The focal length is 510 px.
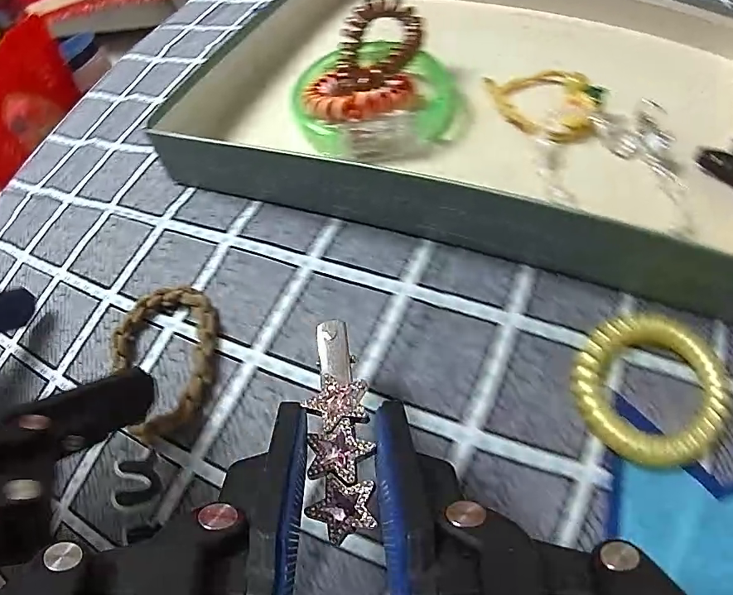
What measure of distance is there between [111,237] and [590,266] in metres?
0.210

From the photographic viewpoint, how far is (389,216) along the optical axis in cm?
19.0

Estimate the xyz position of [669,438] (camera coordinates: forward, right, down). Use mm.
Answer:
(133, 94, 43)

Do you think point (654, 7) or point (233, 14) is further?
point (233, 14)

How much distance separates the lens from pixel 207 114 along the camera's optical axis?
24.1 centimetres

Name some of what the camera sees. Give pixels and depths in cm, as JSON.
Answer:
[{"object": "tray", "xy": [482, 222], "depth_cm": 17.0}]

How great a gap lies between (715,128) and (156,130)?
0.911ft

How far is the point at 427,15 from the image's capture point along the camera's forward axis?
0.946 feet

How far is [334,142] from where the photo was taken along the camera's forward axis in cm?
21.2

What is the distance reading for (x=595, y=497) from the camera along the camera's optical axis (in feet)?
0.437

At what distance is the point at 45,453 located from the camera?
0.112 meters

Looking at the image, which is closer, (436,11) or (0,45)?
(436,11)

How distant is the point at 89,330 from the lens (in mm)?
195

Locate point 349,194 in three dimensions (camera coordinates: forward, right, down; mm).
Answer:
(187, -6, -38)

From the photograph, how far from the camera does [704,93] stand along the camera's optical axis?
0.221 metres

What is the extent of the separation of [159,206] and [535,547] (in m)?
0.220

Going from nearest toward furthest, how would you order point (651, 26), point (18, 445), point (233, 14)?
point (18, 445), point (651, 26), point (233, 14)

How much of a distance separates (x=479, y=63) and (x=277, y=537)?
25.3 cm
